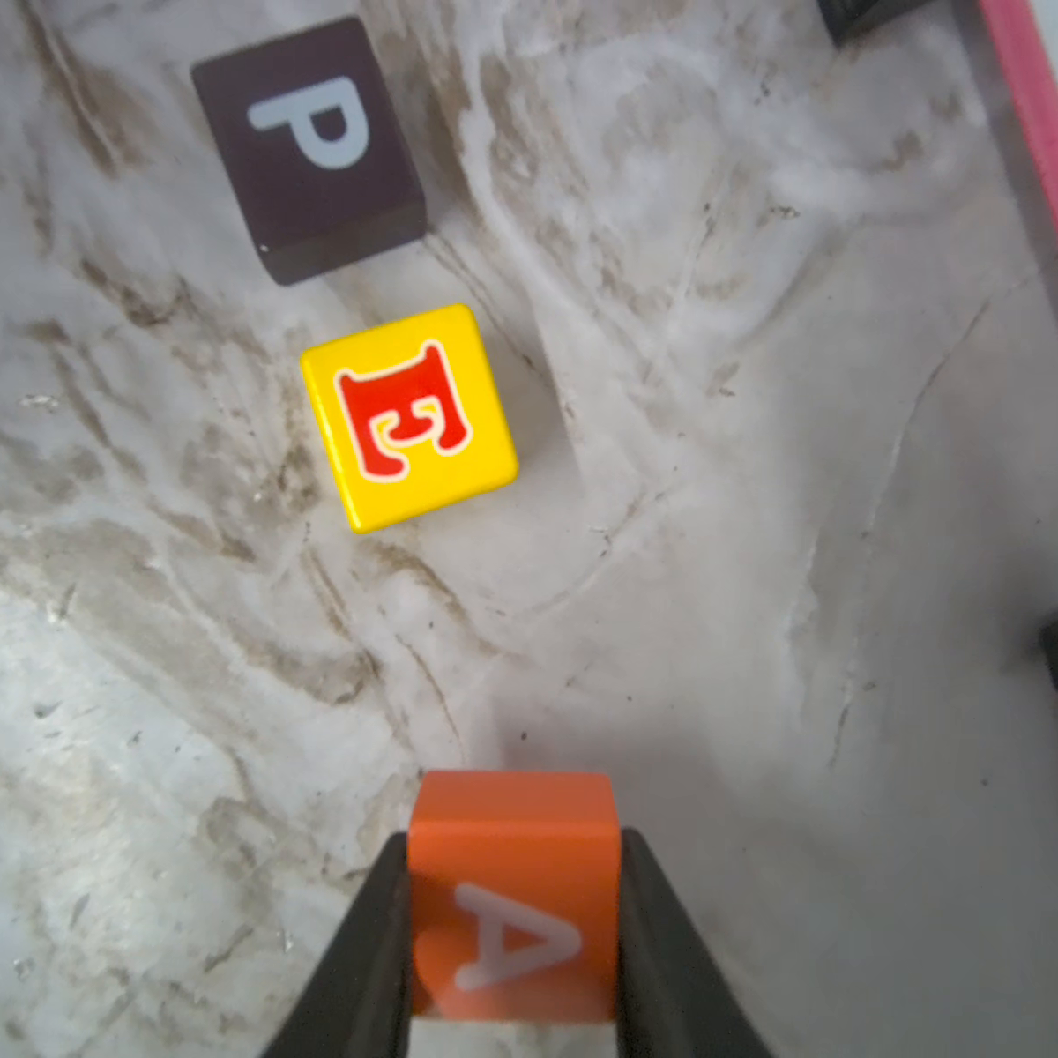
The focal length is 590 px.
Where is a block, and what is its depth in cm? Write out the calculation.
Location: (294, 100)
Edge pixels: (229, 179), (396, 119)
Size in the image = sqrt((396 - 229)^2 + (179 - 119)^2) = 177 px
True size ≈ 2.9 cm
Distance = focal length * true size / size in the image = 590 * 2.9 / 177 = 9.7 cm
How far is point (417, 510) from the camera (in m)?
0.096
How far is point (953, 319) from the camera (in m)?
0.130
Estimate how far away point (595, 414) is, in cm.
11.9
